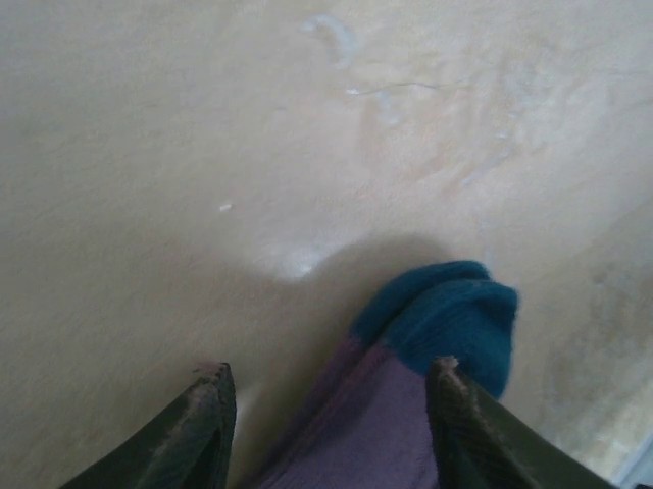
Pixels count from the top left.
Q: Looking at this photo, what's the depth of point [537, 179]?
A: 14.4 cm
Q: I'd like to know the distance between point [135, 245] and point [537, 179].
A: 13.4 cm
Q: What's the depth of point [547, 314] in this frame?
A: 16.2 cm
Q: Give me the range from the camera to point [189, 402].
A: 7.3 cm
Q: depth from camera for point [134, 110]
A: 7.8 cm
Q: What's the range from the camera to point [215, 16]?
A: 8.2 cm
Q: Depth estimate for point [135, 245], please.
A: 8.2 cm
